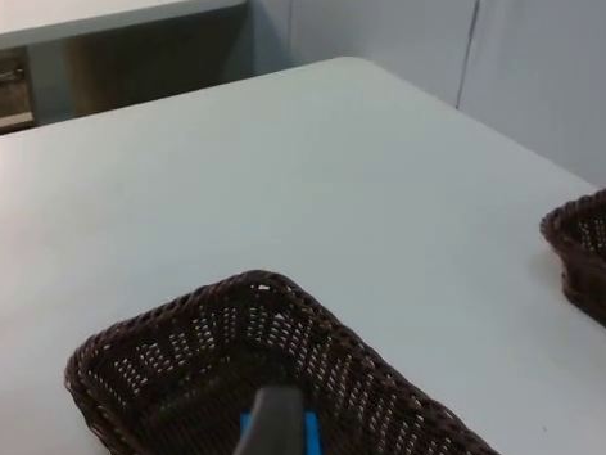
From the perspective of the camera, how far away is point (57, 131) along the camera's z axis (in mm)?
931

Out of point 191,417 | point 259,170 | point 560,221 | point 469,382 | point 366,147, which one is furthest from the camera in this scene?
point 366,147

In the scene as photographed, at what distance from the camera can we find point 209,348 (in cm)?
61.4

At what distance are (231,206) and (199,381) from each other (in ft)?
0.862

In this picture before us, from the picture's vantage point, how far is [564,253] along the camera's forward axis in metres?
0.681

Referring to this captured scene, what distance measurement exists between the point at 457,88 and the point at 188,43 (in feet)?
2.535

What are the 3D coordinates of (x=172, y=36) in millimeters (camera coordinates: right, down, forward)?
(-280, -411, 1674)

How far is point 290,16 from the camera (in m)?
1.294

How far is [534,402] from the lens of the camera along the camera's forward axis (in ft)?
2.038

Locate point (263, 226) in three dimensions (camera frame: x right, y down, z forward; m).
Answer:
(-0.040, -0.001, 0.794)

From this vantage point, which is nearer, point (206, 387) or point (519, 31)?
point (206, 387)

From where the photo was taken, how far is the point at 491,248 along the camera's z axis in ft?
2.584

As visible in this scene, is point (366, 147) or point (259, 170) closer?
point (259, 170)

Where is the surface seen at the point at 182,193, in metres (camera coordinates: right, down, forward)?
(-0.129, -0.037, 0.836)

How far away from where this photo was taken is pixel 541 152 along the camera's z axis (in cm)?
94.7

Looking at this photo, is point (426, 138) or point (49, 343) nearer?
point (49, 343)

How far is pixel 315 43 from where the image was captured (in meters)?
1.260

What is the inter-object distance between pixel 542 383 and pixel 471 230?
0.699 feet

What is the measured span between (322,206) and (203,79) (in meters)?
0.873

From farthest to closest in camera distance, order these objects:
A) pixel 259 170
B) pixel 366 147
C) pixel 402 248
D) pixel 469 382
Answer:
pixel 366 147 > pixel 259 170 > pixel 402 248 > pixel 469 382

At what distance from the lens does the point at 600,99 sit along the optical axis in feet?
2.811

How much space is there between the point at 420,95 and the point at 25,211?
1.804ft

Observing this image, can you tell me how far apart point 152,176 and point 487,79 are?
0.430m
